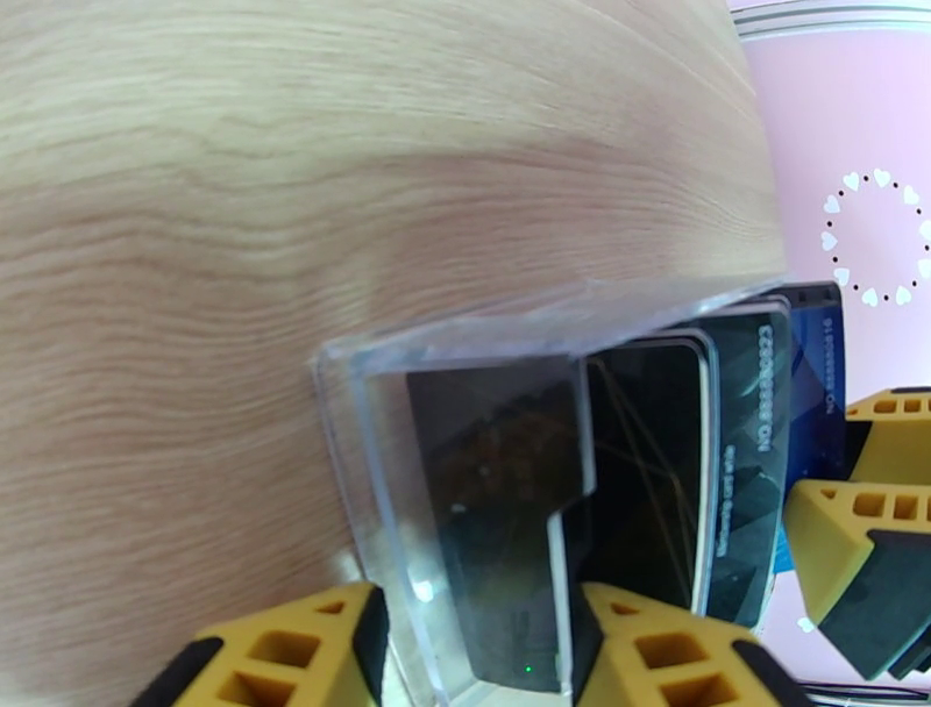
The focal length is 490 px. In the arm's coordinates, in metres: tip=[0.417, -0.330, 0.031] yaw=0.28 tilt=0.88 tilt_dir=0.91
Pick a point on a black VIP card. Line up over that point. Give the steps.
Black VIP card: pixel (751, 335)
Going straight down, the gripper lands at: (448, 588)
Gap right in the picture ≈ 0.035 m
Gap up in the picture ≈ 0.054 m
Picture right, in the arm's axes = (cos(yaw), sin(yaw)) = (cos(0.28), sin(0.28)) = (0.961, 0.276)
Picture up, in the arm's axes = (-sin(yaw), cos(yaw)) = (-0.276, 0.961)
Move = gap right × picture right + gap up × picture up = 0.035 × (0.961, 0.276) + 0.054 × (-0.276, 0.961) = (0.019, 0.062) m
New position = tip + move = (0.417, -0.330) + (0.019, 0.062) = (0.436, -0.268) m
Distance to move = √(0.019² + 0.062²) = 0.065 m
Already lined up (within 0.02 m)? 0.065 ≥ 0.02, so no
